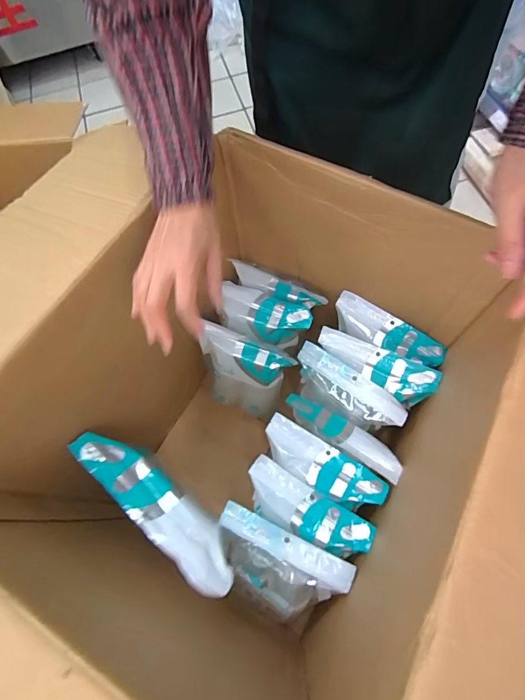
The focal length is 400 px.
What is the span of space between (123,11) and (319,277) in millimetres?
465

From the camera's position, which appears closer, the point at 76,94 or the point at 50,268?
the point at 50,268

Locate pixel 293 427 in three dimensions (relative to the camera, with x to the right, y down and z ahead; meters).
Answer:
(0.047, 0.116, 0.632)

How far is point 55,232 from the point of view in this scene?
56.6 centimetres

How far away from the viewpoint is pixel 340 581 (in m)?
0.57

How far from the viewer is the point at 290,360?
0.68m

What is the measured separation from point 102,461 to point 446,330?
0.54m

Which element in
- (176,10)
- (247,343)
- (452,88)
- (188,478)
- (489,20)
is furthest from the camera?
(188,478)

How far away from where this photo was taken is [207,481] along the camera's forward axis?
2.859 feet

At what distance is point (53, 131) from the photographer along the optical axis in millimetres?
1661

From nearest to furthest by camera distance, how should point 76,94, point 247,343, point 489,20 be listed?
1. point 489,20
2. point 247,343
3. point 76,94

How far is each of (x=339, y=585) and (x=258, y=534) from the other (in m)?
0.12

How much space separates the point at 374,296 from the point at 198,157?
37.9 cm

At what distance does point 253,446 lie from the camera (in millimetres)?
912

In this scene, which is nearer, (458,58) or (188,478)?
(458,58)

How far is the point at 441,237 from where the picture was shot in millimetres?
475

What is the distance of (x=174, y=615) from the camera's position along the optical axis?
57.0 centimetres

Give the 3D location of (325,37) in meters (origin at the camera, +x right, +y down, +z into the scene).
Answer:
(0.073, -0.359, 0.431)

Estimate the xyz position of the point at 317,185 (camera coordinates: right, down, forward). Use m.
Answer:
(0.073, -0.219, 0.517)

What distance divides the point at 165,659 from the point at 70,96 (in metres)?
2.06

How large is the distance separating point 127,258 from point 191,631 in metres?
0.50

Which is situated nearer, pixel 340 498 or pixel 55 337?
pixel 55 337

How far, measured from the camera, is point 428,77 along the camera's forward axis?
19.55 inches
